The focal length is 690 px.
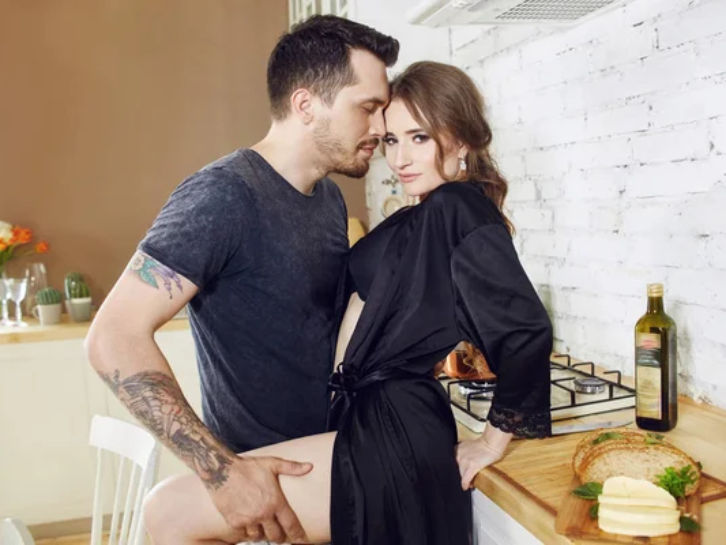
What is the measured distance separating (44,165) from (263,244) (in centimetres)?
264

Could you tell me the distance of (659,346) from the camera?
4.47 feet

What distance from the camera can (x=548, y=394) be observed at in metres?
1.21

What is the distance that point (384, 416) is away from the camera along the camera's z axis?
123cm

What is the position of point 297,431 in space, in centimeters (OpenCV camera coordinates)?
(-14, 33, 146)

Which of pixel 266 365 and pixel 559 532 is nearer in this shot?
pixel 559 532

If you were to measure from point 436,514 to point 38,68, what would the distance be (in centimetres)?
320

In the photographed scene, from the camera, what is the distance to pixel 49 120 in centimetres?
350

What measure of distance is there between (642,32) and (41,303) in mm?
2774

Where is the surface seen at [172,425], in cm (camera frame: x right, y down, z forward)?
(-30, 24, 108)

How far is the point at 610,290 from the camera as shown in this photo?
1773 millimetres

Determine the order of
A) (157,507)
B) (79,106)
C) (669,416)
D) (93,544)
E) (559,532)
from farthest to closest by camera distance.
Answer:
1. (79,106)
2. (93,544)
3. (669,416)
4. (157,507)
5. (559,532)

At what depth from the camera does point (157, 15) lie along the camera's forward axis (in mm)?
3575

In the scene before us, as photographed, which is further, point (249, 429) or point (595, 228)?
point (595, 228)

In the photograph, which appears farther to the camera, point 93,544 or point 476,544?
point 93,544

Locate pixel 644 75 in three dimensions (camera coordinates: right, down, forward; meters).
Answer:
(0.65, -0.45, 1.59)

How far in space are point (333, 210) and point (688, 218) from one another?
0.78 metres

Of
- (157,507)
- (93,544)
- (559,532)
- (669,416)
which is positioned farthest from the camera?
(93,544)

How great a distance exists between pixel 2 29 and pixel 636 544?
12.0 feet

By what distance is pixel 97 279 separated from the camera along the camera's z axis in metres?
3.61

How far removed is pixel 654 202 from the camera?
1.60m

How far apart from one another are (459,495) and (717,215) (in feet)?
2.58

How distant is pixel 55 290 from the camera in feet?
10.8
